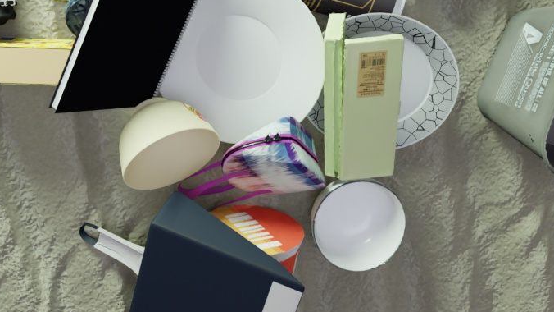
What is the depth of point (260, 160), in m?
0.850
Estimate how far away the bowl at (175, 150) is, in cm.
87.3
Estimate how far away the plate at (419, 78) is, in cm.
89.9
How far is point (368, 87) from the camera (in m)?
0.824
